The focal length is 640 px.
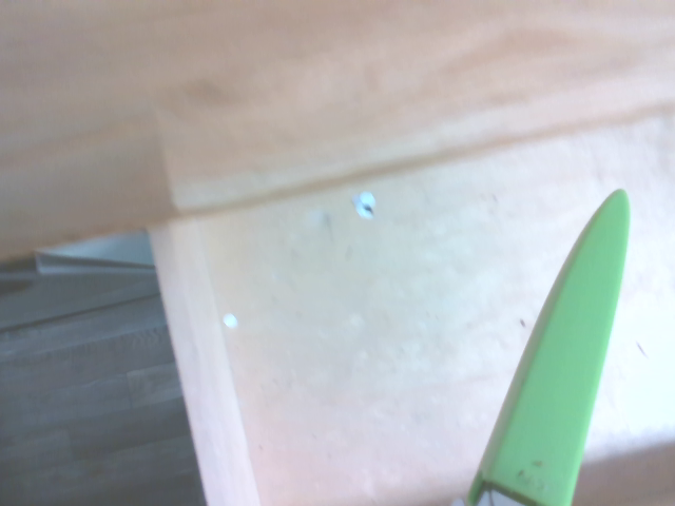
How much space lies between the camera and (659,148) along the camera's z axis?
17.44 inches

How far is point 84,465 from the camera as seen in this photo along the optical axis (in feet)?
4.295

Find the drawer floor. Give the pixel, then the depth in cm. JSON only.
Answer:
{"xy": [369, 337], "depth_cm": 43.4}

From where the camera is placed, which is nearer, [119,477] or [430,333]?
[430,333]

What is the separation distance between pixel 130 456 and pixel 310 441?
101.2 centimetres

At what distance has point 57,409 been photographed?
1.313 metres

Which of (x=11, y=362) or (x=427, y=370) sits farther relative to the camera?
(x=11, y=362)

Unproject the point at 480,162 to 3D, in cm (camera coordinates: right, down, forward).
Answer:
(9.7, -5.8, 44.0)

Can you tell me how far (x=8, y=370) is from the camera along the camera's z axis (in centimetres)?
131.5

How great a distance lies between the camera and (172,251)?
36.6cm

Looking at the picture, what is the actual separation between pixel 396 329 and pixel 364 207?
8.6cm

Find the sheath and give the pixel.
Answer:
[559, 369]

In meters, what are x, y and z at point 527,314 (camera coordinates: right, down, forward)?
(0.128, 0.046, 0.437)

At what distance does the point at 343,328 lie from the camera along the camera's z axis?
17.09 inches

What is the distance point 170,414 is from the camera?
131.3 cm

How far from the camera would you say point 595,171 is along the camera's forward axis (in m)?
0.441

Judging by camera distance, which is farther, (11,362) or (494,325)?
(11,362)

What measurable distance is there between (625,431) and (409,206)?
0.693 feet

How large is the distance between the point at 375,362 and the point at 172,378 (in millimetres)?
975
